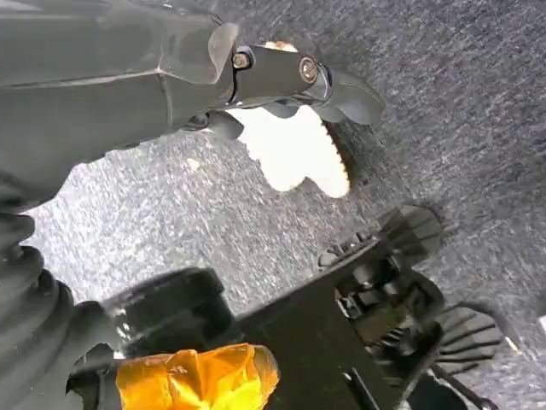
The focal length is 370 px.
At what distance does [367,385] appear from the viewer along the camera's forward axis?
21.4 centimetres

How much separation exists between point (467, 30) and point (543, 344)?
1.653 feet

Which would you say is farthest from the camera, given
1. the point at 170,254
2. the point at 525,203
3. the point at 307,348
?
the point at 170,254

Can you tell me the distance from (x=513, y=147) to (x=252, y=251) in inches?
20.69

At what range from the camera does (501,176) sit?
1.798 ft

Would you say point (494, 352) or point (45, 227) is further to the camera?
point (45, 227)

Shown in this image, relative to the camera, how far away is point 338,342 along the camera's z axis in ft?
0.704

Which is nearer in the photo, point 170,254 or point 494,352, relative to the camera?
point 494,352

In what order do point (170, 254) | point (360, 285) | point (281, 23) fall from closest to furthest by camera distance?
1. point (360, 285)
2. point (281, 23)
3. point (170, 254)

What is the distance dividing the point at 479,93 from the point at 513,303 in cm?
33.6

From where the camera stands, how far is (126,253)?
1.022 metres

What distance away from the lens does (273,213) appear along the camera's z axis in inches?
30.24

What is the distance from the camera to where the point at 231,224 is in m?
0.829

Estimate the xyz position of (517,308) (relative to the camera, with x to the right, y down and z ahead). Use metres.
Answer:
(0.391, 0.166, 0.561)

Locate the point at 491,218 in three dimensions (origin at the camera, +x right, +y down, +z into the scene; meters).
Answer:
(0.347, 0.021, 0.562)

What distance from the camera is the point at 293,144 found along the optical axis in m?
0.616

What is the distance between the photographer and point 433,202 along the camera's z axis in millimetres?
604

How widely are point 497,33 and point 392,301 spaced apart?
49.4 centimetres

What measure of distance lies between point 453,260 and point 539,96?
0.917 ft

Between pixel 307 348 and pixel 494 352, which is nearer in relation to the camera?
pixel 307 348

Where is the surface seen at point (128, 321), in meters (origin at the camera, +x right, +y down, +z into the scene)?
(-0.071, 0.058, 0.183)

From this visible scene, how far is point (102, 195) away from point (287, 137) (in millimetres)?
658

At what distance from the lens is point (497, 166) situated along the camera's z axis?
548mm
